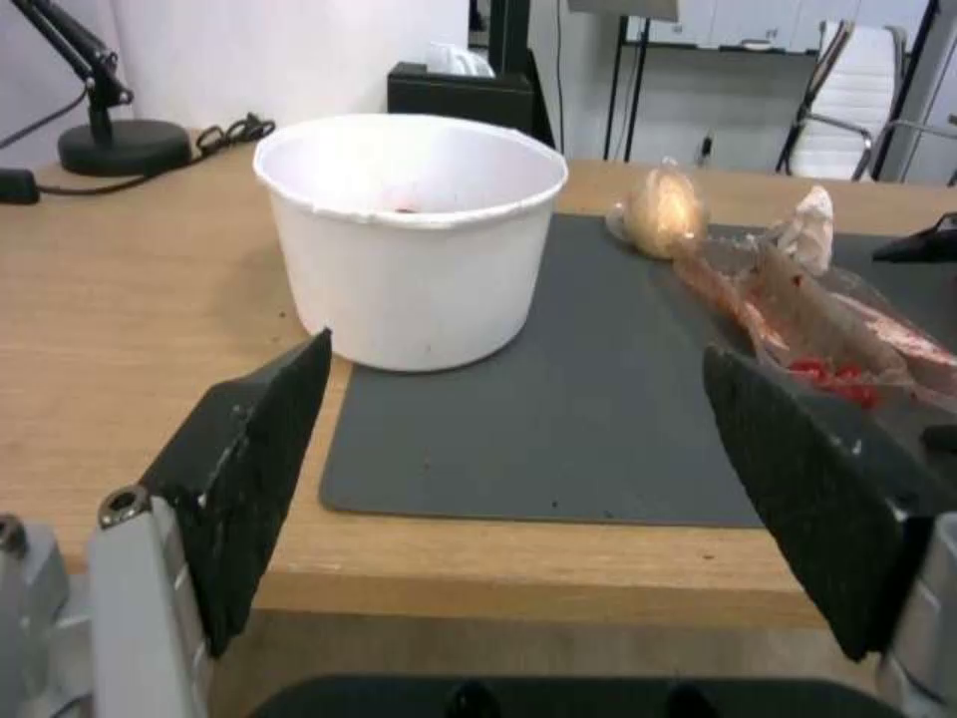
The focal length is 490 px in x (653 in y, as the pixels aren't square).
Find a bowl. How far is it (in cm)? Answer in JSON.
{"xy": [409, 229], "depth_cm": 27.8}
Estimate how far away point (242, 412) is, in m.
0.092
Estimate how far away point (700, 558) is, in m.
0.252
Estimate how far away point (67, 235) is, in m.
0.468
